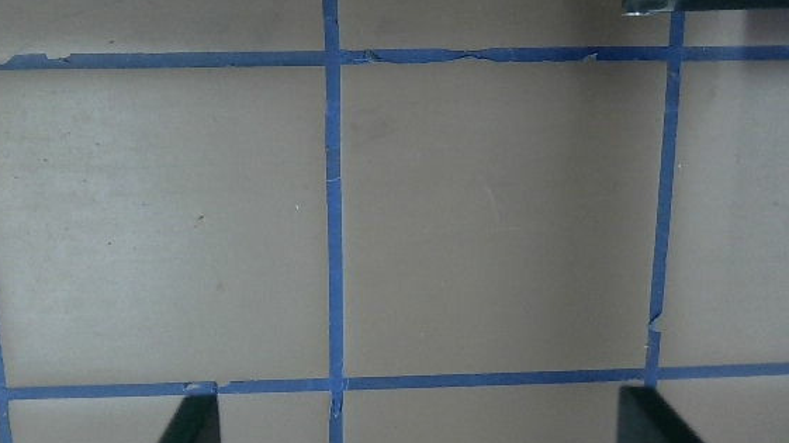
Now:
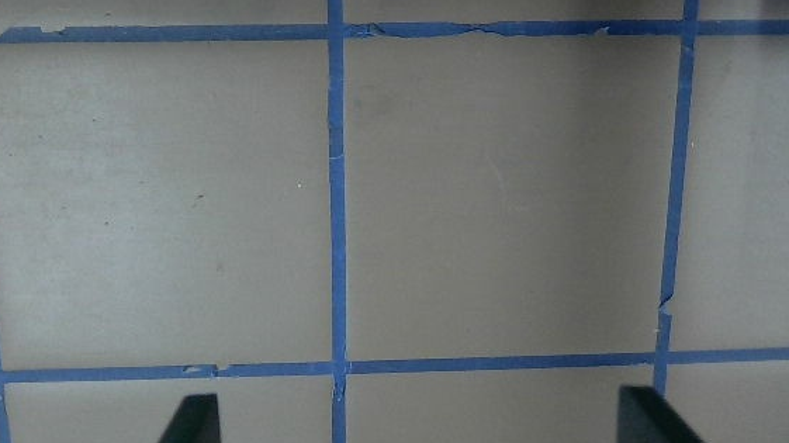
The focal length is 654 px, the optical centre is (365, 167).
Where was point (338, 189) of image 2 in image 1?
[335, 210]
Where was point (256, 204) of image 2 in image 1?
[255, 225]
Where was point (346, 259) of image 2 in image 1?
[343, 278]
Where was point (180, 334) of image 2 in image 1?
[181, 351]
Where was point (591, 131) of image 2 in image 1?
[581, 153]
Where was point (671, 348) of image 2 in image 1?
[661, 364]
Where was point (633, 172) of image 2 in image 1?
[622, 193]
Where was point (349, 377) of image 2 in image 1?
[346, 393]
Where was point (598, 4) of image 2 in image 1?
[587, 31]
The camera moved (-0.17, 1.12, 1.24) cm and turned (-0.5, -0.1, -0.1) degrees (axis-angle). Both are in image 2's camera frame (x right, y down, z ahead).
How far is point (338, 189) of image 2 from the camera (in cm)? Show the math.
Match in image 1: (335, 210)
Lens distortion: small
Corrected for the turn = (335, 210) rotated by (0.5, 0.1, 0.1) degrees = (336, 204)
Parallax in y = 204 - 189 = 15 px
Pixels from centre = 204 - 167 = 37 px
Depth = (focal length * move down - pixels from centre * move ahead) / parallax = (654 * 1.12 - 37 * 1.24) / 15 = (732.48 - 45.88) / 15 = 686.6 / 15 = 45.8 cm
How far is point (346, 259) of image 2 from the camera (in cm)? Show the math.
Match in image 1: (343, 278)
Lens distortion: small
Corrected for the turn = (343, 278) rotated by (0.5, 0.1, 0.1) degrees = (344, 272)
Parallax in y = 272 - 259 = 13 px
Pixels from centre = 272 - 167 = 105 px
Depth = (focal length * move down - pixels from centre * move ahead) / parallax = (654 * 1.12 - 105 * 1.24) / 13 = (732.48 - 130.2) / 13 = 602.28 / 13 = 46.3 cm
